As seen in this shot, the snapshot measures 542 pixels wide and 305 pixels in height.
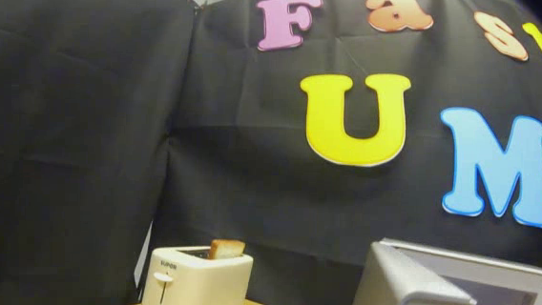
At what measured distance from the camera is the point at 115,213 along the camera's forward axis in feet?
2.540

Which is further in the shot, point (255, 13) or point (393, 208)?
point (255, 13)

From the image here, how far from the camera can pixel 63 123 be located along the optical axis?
0.656m

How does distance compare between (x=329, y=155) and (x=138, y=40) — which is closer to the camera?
(x=329, y=155)

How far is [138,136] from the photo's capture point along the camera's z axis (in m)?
0.871

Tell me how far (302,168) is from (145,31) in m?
0.703

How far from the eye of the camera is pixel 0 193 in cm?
48.8

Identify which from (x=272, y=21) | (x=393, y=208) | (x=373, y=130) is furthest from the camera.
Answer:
(x=272, y=21)

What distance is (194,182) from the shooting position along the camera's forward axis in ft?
3.021

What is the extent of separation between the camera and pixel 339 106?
838 mm

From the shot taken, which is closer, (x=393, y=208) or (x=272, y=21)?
(x=393, y=208)

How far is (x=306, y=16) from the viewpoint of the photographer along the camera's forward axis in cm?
101.1

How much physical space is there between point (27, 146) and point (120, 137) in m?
0.281

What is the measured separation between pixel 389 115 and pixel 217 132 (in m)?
0.516

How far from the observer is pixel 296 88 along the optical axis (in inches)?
35.91

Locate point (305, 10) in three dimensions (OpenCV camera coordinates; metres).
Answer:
(0.181, -0.585, 1.022)

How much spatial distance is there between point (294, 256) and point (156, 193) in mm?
481

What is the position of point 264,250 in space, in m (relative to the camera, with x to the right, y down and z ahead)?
(-0.008, 0.282, 0.770)

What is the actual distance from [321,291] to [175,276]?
16.43 inches

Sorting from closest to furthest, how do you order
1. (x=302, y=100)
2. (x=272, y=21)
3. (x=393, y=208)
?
(x=393, y=208) < (x=302, y=100) < (x=272, y=21)

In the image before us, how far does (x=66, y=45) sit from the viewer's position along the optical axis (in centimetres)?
67.2

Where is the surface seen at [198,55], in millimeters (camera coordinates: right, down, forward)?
(-236, -430, 1130)

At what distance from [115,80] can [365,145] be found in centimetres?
70.0
